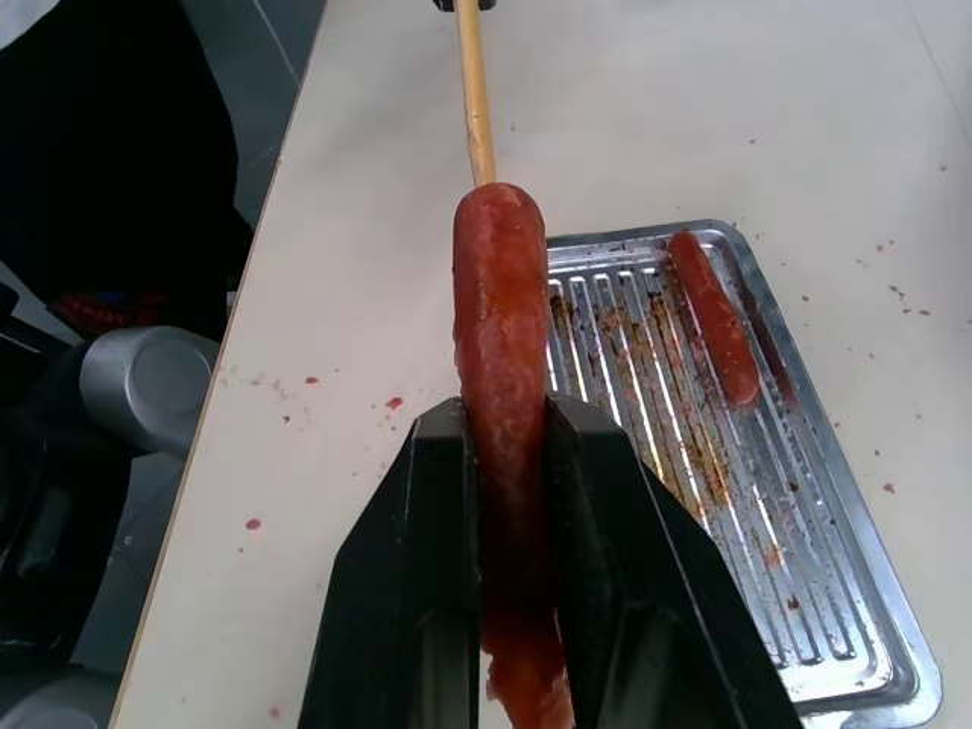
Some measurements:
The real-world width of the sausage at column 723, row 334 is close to 0.016 m.
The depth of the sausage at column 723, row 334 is 0.259 m.
